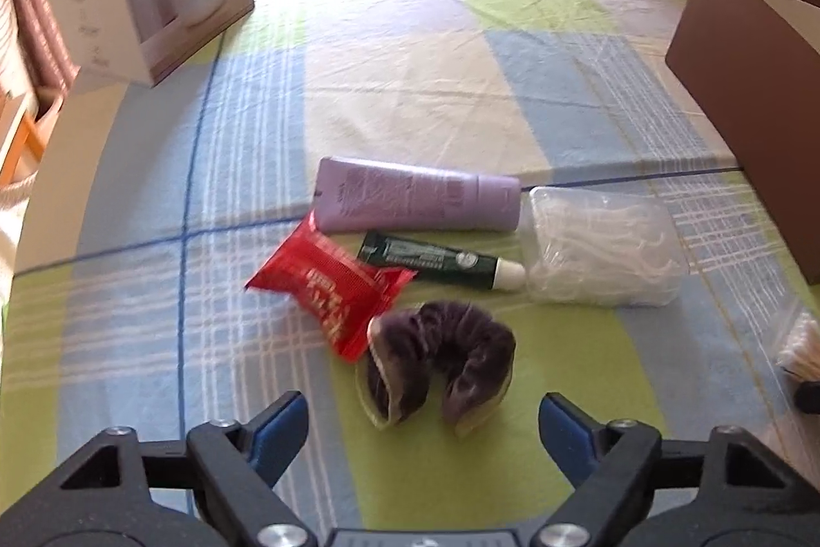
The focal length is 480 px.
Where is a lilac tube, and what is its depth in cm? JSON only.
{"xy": [356, 194], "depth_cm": 25.2}
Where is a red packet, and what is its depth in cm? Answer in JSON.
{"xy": [345, 293], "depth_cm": 20.5}
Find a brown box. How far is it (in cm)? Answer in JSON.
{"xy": [811, 107], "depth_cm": 22.4}
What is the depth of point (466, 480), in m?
0.190
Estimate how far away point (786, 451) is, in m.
0.196
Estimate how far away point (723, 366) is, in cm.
22.3
